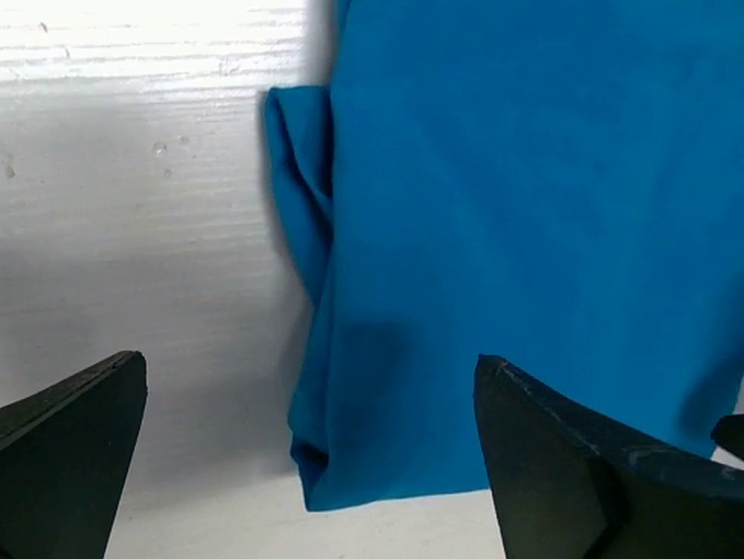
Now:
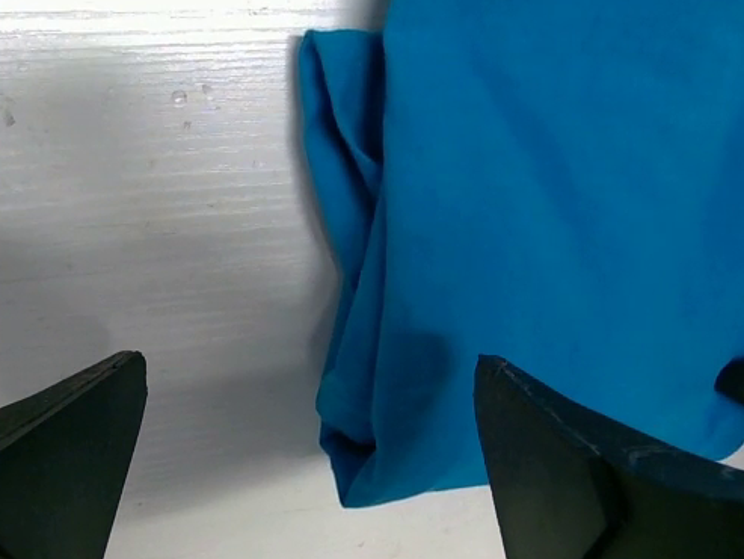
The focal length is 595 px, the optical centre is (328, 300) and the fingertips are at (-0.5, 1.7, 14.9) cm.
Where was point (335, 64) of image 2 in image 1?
[296, 115]
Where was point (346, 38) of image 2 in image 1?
[304, 93]
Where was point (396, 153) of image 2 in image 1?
[345, 188]
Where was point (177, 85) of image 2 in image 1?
[158, 138]
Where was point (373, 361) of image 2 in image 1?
[326, 373]
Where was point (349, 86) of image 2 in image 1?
[308, 134]
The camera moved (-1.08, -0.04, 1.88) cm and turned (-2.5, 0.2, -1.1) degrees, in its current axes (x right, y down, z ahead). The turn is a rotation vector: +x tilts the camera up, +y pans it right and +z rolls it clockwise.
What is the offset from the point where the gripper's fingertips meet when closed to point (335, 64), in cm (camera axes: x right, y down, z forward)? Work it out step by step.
Match in image 1: (296, 115)
Lens distortion: small
Corrected for the turn = (296, 115) rotated by (2.5, -0.2, 1.1) degrees = (297, 85)
Shift in x = 297 - 335 = -38 px
Pixels from centre = 297 - 328 = -31 px
Depth = (focal length × move right - pixels from centre × move ahead) / shift = (595 × (-1.08) - (-31) × 1.88) / (-38) = (-642.6 - (-58.28)) / (-38) = -584.32 / (-38) = 15.4 cm
Right of the camera = (x - centre x) × depth / focal length = (335 - 328) × 15.4 / 595 = 0.2 cm
Down from the camera = (y - centre y) × depth / focal length = (64 - 300) × 15.4 / 595 = -6.1 cm
From the fingertips = (right, down, depth) - fingertips = (0.2, -6.1, 15.4) - (-0.5, 1.7, 14.9) = (0.7, -7.8, 0.5) cm
Between the fingers? no
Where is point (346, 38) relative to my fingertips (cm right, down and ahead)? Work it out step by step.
Match in image 1: (304, 93)
Lens distortion: small
Corrected for the turn = (304, 93) rotated by (2.5, -0.2, 1.1) degrees = (306, 63)
Shift in x = 306 - 346 = -40 px
Pixels from centre = 306 - 328 = -22 px
Depth = (focal length × move right - pixels from centre × move ahead) / shift = (595 × (-1.08) - (-22) × 1.88) / (-40) = (-642.6 - (-41.36)) / (-40) = -601.24 / (-40) = 15.0 cm
Right of the camera = (x - centre x) × depth / focal length = (346 - 328) × 15.0 / 595 = 0.5 cm
Down from the camera = (y - centre y) × depth / focal length = (38 - 300) × 15.0 / 595 = -6.6 cm
From the fingertips = (right, down, depth) - fingertips = (0.5, -6.6, 15.0) - (-0.5, 1.7, 14.9) = (1.0, -8.3, 0.1) cm
Between the fingers? no
